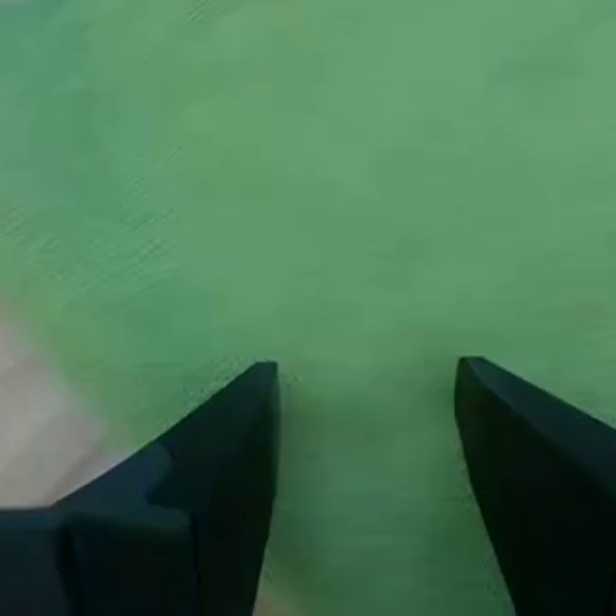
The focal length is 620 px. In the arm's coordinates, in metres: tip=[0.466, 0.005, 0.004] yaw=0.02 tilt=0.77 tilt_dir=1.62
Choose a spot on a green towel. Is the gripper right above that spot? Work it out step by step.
Green towel: at (360, 156)
Spot straight below the gripper: (362, 398)
Gap right in the picture ≈ 0.002 m
Gap up in the picture ≈ 0.052 m
Picture right, in the arm's axes = (cos(yaw), sin(yaw)) = (cos(0.02), sin(0.02)) = (1.000, 0.020)
Picture up, in the arm's axes = (-sin(yaw), cos(yaw)) = (-0.020, 1.000)
Move = gap right * picture right + gap up * picture up = 0.002 * (1.000, 0.020) + 0.052 * (-0.020, 1.000) = (0.001, 0.052) m
New position = tip + move = (0.466, 0.005) + (0.001, 0.052) = (0.467, 0.057) m
Length of the move = sqrt(0.001^2 + 0.052^2) = 0.052 m
Lined up (within 0.02 m)? 0.052 >= 0.02, so no
